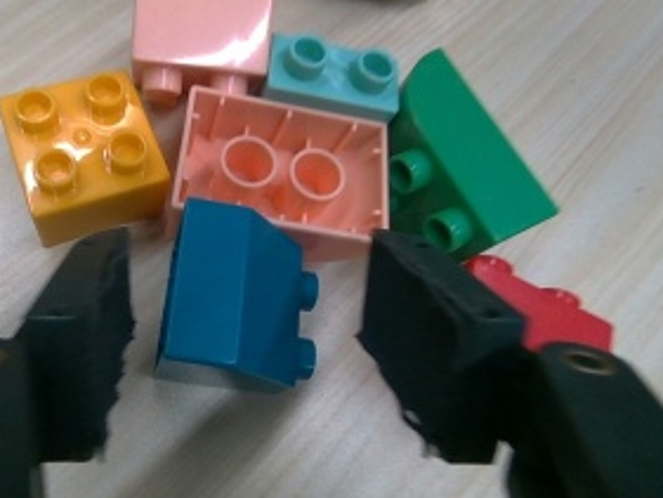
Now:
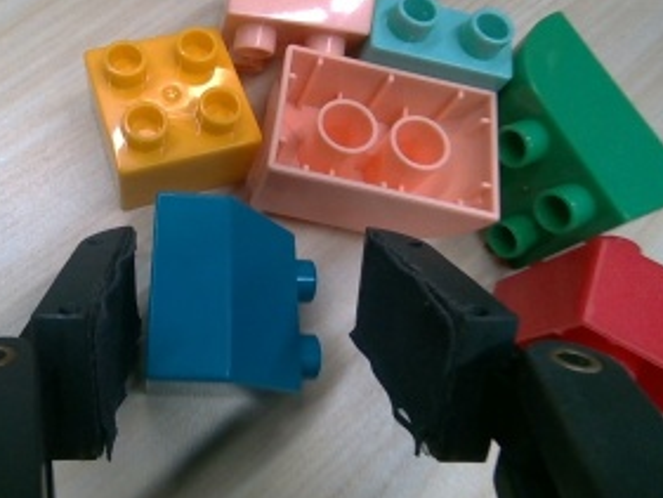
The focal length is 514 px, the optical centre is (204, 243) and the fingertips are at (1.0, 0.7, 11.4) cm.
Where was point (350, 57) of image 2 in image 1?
[251, 96]
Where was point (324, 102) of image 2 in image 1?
[228, 139]
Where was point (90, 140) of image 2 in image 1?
[11, 180]
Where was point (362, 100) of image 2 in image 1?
[265, 135]
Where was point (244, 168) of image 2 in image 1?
[157, 204]
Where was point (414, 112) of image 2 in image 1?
[314, 144]
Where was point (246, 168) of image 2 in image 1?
[159, 204]
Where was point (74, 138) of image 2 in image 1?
out of view
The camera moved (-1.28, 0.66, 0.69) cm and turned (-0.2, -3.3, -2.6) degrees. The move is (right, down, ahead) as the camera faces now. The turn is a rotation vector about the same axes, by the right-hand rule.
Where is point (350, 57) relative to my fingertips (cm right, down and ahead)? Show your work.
Same point in image 1: (251, 96)
Lens distortion: small
With the camera's turn undone = (251, 96) rotated by (0.2, 3.3, 2.6) degrees = (288, 96)
Disparity in x = 288 - 350 = -62 px
Pixels from centre = 288 - 204 = 84 px
Depth = (focal length · move right - pixels from centre · move ahead) / disparity = (514 · (-1.28) - 84 · 0.69) / (-62) = (-657.92 - 57.96) / (-62) = -715.88 / (-62) = 11.5 cm
Right of the camera = (x - centre x) · depth / focal length = (350 - 204) · 11.5 / 514 = 3.3 cm
Down from the camera = (y - centre y) · depth / focal length = (57 - 243) · 11.5 / 514 = -4.2 cm
Offset = (right, down, depth) - fingertips = (3.3, -4.2, 11.5) - (1.0, 0.7, 11.4) = (2.3, -4.9, 0.1) cm
Would closing now pinch that exact spot? no
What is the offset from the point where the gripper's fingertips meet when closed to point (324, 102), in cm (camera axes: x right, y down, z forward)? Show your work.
Same point in image 1: (228, 139)
Lens distortion: small
With the camera's turn undone = (228, 139) rotated by (0.2, 3.3, 2.6) degrees = (263, 139)
Disparity in x = 263 - 324 = -61 px
Pixels from centre = 263 - 204 = 59 px
Depth = (focal length · move right - pixels from centre · move ahead) / disparity = (514 · (-1.28) - 59 · 0.69) / (-61) = (-657.92 - 40.71) / (-61) = -698.63 / (-61) = 11.5 cm
Right of the camera = (x - centre x) · depth / focal length = (324 - 204) · 11.5 / 514 = 2.7 cm
Down from the camera = (y - centre y) · depth / focal length = (102 - 243) · 11.5 / 514 = -3.2 cm
Offset = (right, down, depth) - fingertips = (2.7, -3.2, 11.5) - (1.0, 0.7, 11.4) = (1.7, -3.9, 0.1) cm
Would closing now pinch that exact spot? no
